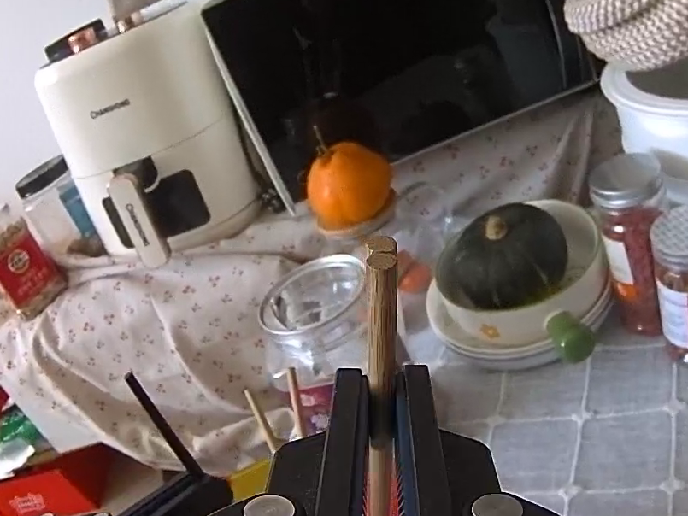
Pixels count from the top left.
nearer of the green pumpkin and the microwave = the green pumpkin
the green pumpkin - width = 84 millimeters
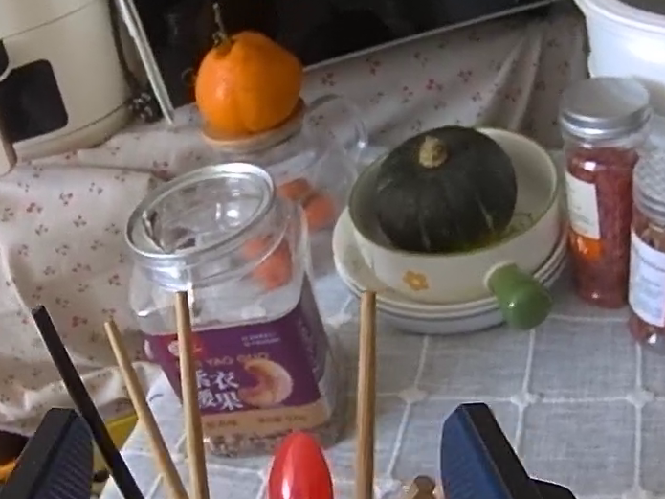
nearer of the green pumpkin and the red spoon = the red spoon
